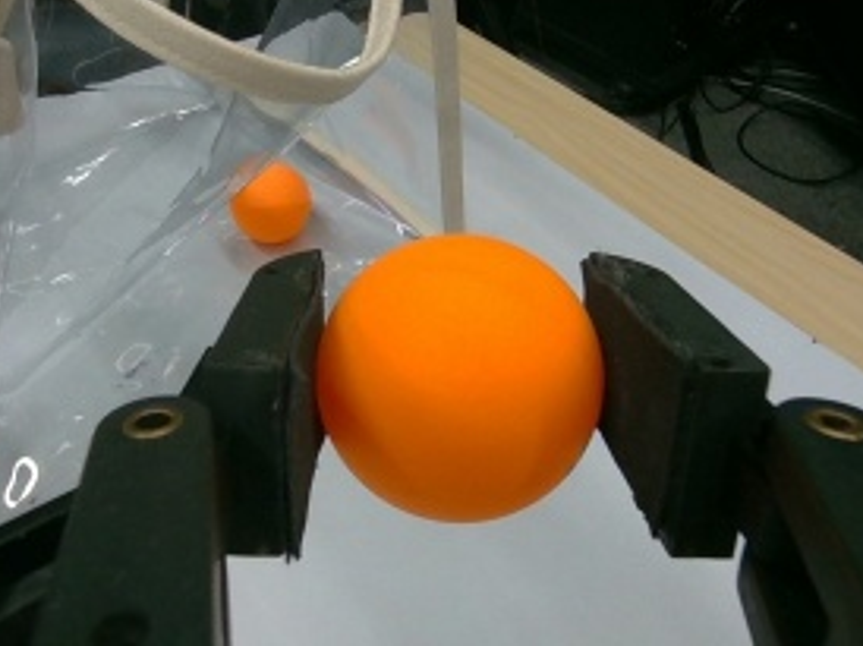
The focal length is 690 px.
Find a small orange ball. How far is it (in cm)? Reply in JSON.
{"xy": [272, 203], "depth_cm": 32.9}
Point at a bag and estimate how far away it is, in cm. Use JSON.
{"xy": [14, 118], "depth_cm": 18.7}
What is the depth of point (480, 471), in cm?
8.3
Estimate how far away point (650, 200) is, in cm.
41.8
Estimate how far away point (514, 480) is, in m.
0.084
